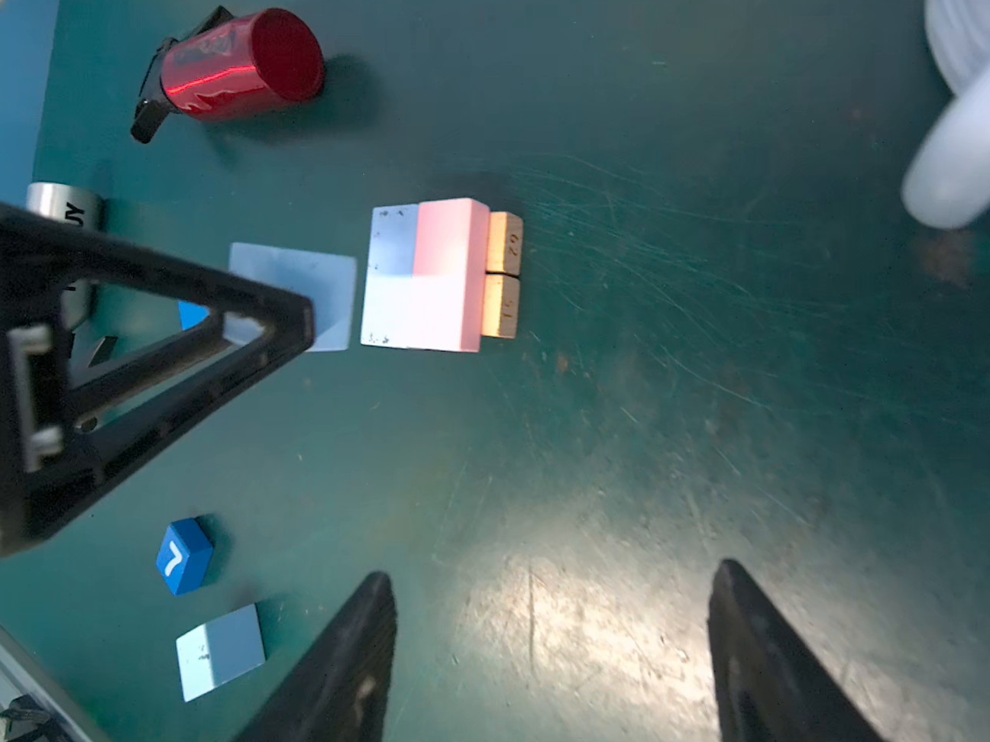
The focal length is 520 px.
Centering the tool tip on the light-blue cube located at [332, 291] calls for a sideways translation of 6.6 cm to the left.
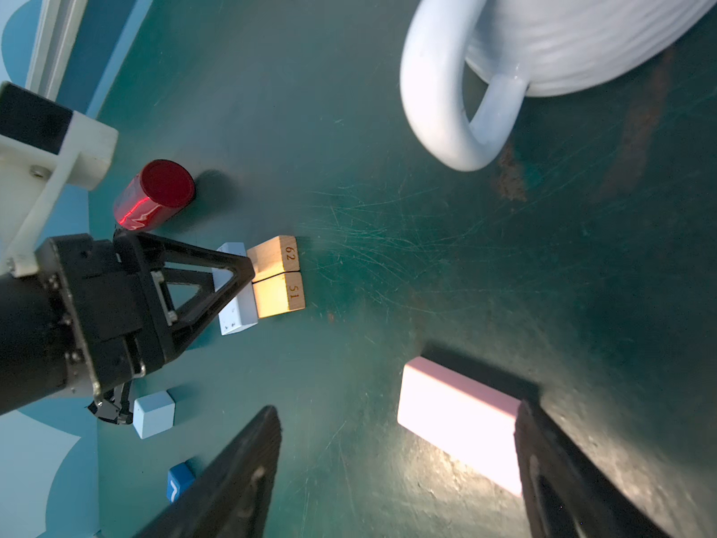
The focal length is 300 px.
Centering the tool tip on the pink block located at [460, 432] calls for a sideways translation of 3.3 cm to the right.
